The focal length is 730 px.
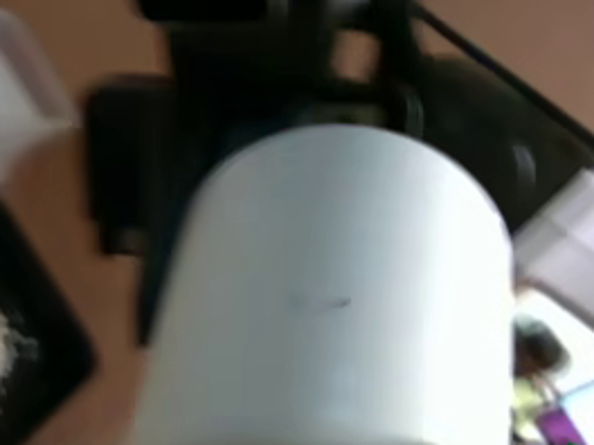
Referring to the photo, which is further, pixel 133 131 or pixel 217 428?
pixel 133 131

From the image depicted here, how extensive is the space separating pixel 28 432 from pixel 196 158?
41.9 centimetres

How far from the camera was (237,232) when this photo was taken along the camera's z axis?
0.441 feet

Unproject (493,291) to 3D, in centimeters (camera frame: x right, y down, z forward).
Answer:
(3.3, 1.2, 13.5)

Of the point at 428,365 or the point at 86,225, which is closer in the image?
the point at 428,365

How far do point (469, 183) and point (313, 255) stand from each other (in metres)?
0.045

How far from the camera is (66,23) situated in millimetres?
901

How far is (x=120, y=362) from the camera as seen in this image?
2.421 ft

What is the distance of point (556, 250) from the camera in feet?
1.021

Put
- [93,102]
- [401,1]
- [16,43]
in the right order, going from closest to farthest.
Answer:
[93,102]
[401,1]
[16,43]

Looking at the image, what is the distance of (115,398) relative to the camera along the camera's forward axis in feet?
2.268

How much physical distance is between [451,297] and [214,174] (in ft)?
0.195

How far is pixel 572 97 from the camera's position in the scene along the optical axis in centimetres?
90.5

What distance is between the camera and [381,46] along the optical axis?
286 mm

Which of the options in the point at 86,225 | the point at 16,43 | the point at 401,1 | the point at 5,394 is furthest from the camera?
the point at 86,225

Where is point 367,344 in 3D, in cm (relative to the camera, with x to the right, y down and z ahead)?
(1.0, 1.8, 10.8)

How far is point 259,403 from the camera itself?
0.326 ft

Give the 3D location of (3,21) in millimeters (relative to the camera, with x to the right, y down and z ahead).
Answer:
(-283, -197, 674)

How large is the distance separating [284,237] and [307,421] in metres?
0.040

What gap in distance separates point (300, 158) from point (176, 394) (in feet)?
0.187

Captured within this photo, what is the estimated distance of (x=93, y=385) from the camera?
0.665 metres

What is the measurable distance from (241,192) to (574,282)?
8.39 inches

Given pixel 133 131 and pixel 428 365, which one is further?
pixel 133 131
